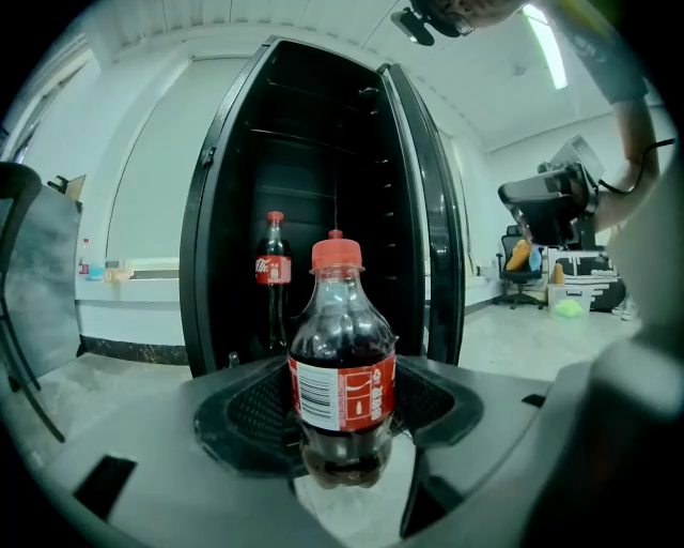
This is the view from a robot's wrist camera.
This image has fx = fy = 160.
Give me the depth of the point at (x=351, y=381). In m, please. Estimated at 0.062 meters.
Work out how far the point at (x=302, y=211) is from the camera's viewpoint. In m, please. It's 0.494 meters away.
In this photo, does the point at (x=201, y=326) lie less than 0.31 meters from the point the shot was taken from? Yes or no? yes
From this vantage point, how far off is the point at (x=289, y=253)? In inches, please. 10.8 inches or so.
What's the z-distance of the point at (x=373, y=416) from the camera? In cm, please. That's 6.4 centimeters.
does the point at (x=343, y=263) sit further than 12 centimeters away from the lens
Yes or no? no
